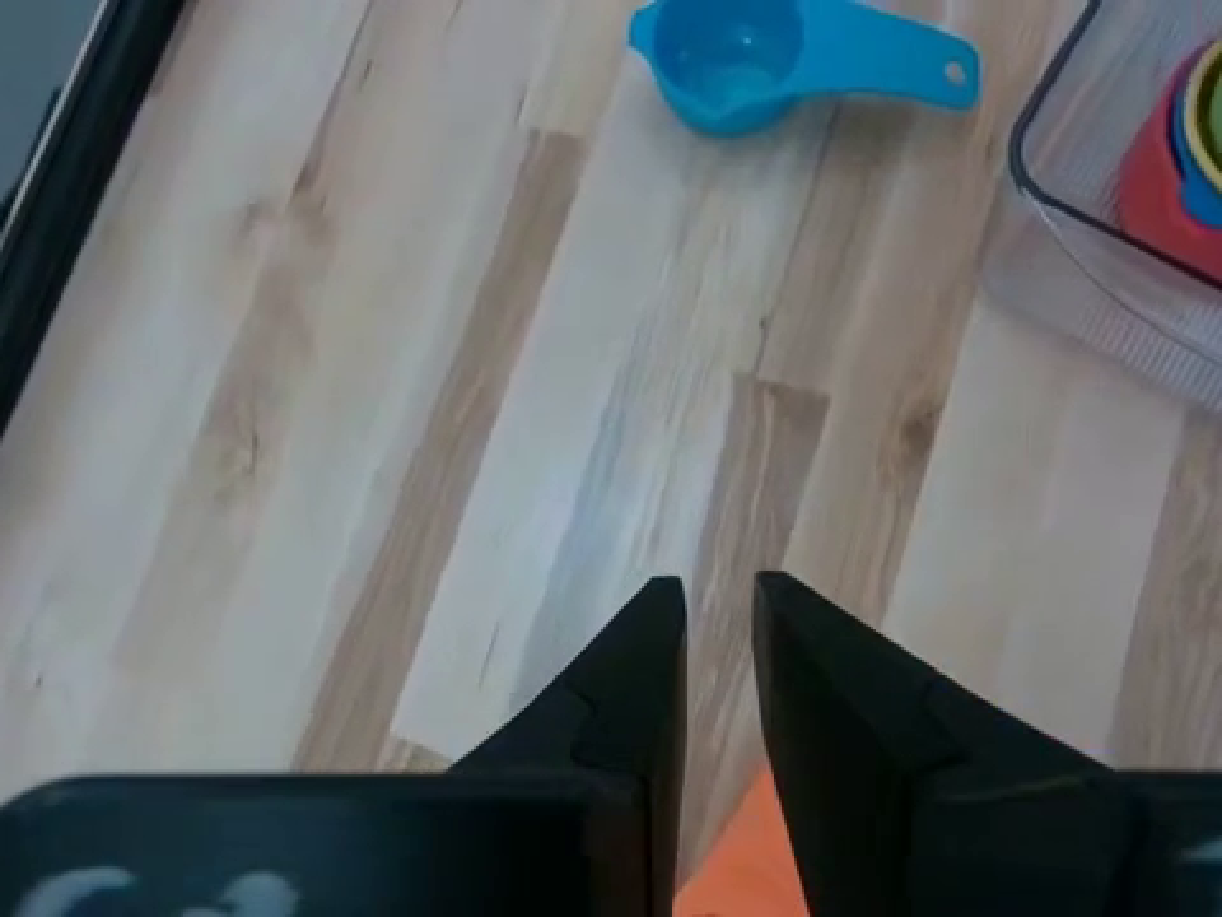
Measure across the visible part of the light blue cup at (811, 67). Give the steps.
True size: about 13.2 cm
Edges: (653, 67), (978, 67)
Size in the image = 978 - 653 = 325 px
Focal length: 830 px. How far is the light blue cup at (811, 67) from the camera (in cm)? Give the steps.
Depth = focal length * true size / size in the image = 830 * 13.2 / 325 = 33.7 cm
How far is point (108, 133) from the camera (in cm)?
39.2
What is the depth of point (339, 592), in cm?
34.9
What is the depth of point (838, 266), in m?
0.345
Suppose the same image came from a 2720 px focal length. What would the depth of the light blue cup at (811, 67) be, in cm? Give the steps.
Depth = focal length * true size / size in the image = 2720 * 13.2 / 325 = 110.5 cm
